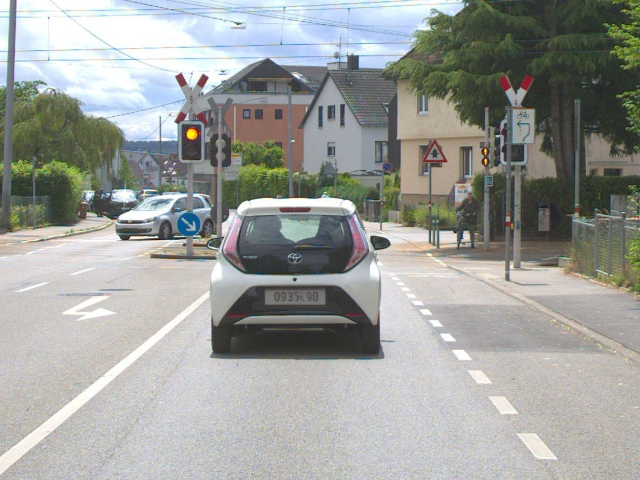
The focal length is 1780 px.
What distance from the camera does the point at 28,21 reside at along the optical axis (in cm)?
6549

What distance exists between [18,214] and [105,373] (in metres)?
51.3

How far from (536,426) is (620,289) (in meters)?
16.4

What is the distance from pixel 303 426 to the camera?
38.2 ft

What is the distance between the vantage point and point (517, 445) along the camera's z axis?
1083cm

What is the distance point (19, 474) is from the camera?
31.4 feet

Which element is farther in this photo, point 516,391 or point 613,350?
point 613,350

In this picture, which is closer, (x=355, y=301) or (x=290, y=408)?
(x=290, y=408)

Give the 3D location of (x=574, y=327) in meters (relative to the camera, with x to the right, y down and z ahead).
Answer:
(2.95, 1.01, 20.66)

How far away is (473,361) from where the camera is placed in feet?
52.8

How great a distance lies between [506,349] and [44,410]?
6225mm

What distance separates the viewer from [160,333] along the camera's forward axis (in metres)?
19.1

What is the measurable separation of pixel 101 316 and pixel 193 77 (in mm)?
21308

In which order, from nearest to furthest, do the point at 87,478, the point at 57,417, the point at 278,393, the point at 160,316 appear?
the point at 87,478
the point at 57,417
the point at 278,393
the point at 160,316

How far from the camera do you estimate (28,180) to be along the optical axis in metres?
79.5

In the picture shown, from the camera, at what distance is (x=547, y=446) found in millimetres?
10821

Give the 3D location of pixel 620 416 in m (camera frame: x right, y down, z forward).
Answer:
(2.09, 1.22, 12.36)

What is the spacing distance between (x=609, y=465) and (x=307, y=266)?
252 inches

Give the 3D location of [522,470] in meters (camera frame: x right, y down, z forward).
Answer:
(1.12, 1.27, 9.84)

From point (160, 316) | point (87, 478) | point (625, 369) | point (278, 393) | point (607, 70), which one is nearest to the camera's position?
point (87, 478)

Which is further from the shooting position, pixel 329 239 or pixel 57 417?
pixel 329 239

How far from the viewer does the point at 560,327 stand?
806 inches

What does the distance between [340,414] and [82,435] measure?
193 cm
